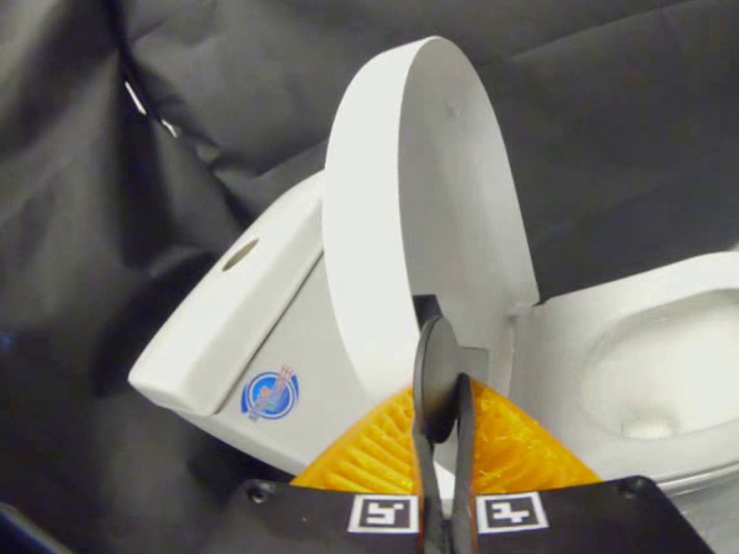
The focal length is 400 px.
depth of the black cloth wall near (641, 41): 411 mm
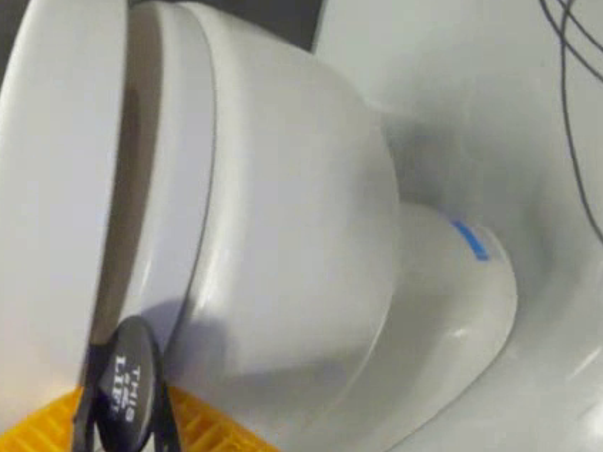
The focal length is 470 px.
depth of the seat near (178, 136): 137 mm
